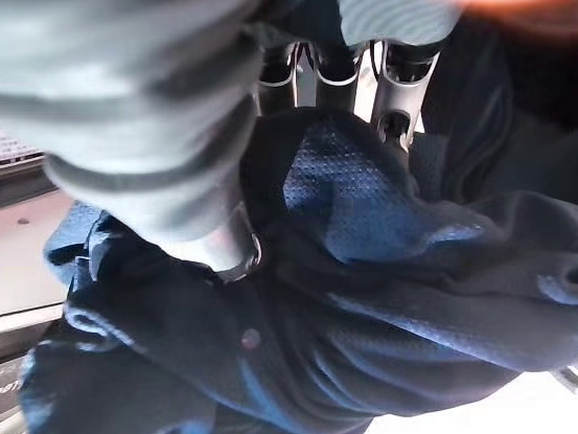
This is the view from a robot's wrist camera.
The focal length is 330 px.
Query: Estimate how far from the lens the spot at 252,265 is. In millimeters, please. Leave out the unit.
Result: 83
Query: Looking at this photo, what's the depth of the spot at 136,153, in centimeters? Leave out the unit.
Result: 4
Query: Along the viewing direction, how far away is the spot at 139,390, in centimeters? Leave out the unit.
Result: 8
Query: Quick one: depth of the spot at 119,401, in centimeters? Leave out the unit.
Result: 7
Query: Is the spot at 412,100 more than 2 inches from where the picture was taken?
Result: yes
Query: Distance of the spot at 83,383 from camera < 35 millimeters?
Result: no
